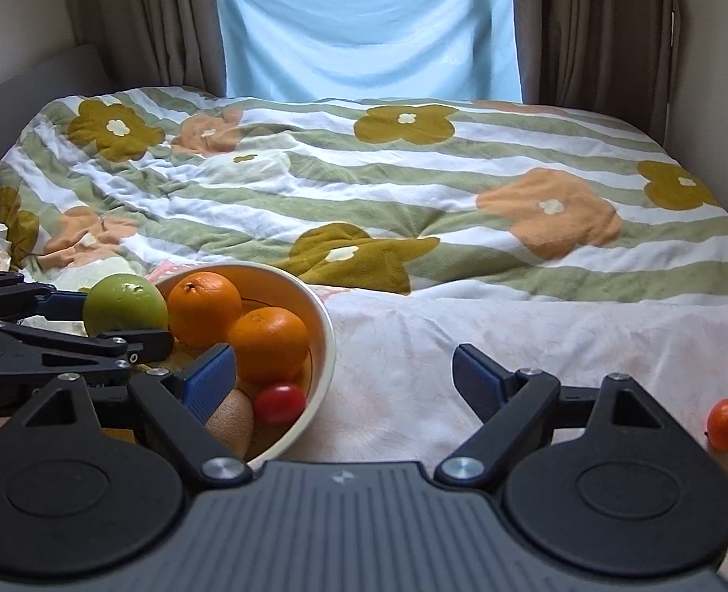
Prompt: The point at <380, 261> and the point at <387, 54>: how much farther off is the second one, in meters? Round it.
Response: Something like 0.65 m.

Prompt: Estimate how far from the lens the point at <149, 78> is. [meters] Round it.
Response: It's 1.26 m away.

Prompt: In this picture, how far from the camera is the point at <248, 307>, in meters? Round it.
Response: Roughly 0.33 m.

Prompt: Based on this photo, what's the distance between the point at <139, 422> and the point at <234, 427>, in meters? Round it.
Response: That's roughly 0.15 m.

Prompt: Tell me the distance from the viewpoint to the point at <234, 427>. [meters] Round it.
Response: The depth is 0.22 m.

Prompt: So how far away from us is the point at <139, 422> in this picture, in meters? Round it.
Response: The camera is 0.08 m from the point at <139, 422>.

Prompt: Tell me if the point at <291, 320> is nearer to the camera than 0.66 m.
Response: Yes.

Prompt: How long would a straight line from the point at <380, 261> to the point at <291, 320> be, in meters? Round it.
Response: It comes to 0.38 m.

